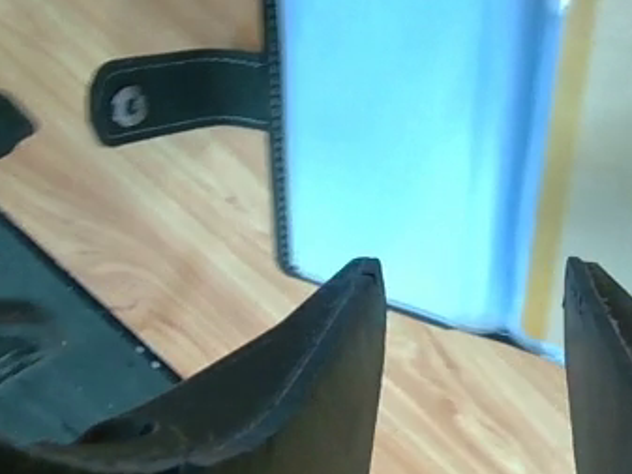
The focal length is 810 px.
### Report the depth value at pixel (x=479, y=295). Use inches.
7.7 inches

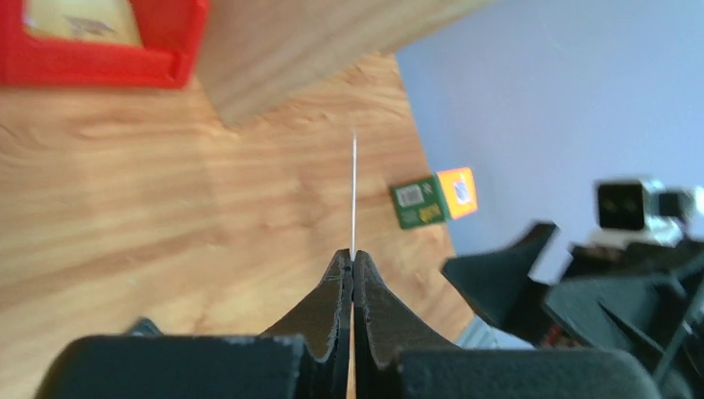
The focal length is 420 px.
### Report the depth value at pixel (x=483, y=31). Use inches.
27.5 inches

